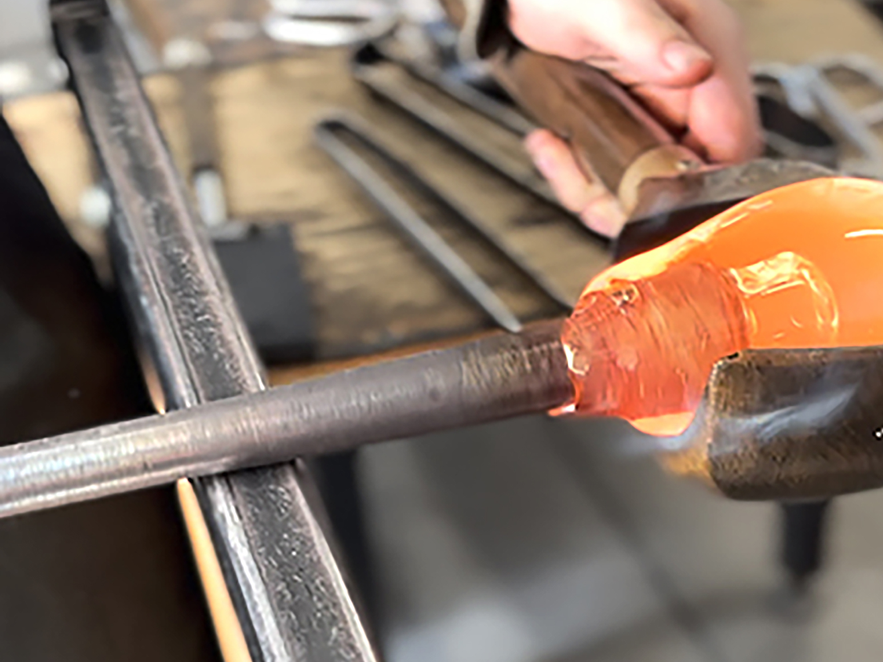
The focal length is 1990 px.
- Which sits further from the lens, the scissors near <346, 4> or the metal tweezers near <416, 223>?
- the scissors
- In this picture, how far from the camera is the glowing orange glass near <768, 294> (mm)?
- 755 mm
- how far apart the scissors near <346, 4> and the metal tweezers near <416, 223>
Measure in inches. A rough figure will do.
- 11 in
